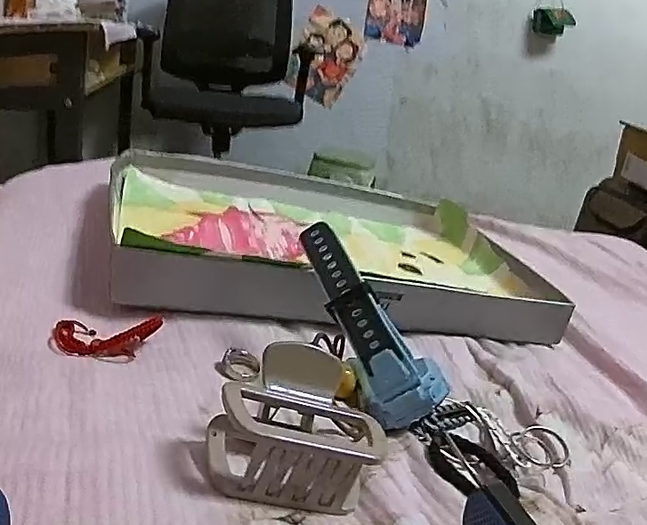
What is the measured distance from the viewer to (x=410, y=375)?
251 millimetres

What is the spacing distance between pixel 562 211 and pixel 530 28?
0.939 metres

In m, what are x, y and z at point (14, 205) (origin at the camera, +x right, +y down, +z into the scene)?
(-0.261, -0.056, 0.415)

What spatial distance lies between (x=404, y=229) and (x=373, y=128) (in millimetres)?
1820

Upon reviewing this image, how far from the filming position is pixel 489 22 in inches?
88.04

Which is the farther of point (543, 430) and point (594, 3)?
point (594, 3)

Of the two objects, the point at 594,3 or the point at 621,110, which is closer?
the point at 594,3

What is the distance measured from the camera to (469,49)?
2.269 metres

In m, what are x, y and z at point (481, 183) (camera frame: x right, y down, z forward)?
(0.760, -0.384, 2.531)

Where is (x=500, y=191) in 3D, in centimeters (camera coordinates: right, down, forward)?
(86.6, -35.6, 256.5)

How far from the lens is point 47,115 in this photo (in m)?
0.977

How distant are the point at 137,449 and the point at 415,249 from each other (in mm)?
398

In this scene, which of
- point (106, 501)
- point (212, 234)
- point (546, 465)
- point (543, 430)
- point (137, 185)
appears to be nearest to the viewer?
point (106, 501)

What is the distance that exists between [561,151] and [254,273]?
2.630 meters

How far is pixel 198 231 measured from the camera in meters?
0.422

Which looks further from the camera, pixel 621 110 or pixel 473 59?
pixel 621 110

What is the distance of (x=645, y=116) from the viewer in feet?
8.391

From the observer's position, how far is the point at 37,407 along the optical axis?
0.192 meters

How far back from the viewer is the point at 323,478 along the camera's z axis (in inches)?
6.89

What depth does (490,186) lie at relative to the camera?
2.545m

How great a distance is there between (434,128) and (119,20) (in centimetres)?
139.2

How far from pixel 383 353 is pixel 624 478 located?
0.164m

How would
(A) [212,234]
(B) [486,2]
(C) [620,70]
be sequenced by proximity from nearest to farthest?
(A) [212,234]
(B) [486,2]
(C) [620,70]
